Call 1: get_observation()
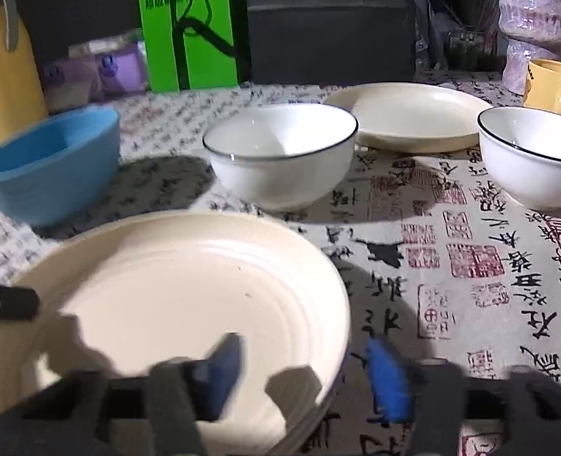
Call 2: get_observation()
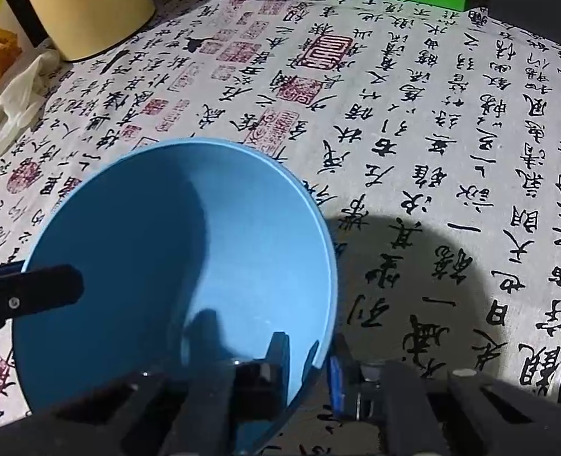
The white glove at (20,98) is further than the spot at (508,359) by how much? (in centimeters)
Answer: 19.7 cm
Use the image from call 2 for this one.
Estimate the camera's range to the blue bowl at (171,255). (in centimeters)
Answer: 20.5 cm
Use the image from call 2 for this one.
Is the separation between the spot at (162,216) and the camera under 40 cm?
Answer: Yes
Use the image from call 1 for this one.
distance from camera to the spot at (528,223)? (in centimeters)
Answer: 27.4 cm
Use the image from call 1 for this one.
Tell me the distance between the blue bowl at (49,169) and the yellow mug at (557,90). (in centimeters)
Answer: 51.6 cm
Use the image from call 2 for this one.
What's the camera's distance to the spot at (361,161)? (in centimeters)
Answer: 28.1 cm
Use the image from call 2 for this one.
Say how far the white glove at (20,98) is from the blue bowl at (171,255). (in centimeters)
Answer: 34.4 cm
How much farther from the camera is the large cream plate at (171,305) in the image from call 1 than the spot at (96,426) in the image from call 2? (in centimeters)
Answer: 14.9 cm
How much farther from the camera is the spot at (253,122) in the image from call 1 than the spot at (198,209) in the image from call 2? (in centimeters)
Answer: 15.7 cm
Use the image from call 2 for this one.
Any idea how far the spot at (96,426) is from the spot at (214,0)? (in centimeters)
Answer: 51.1 cm
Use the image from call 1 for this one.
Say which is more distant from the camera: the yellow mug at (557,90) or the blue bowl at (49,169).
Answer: The yellow mug
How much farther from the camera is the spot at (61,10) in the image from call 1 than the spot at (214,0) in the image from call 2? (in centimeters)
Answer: 215.8 cm
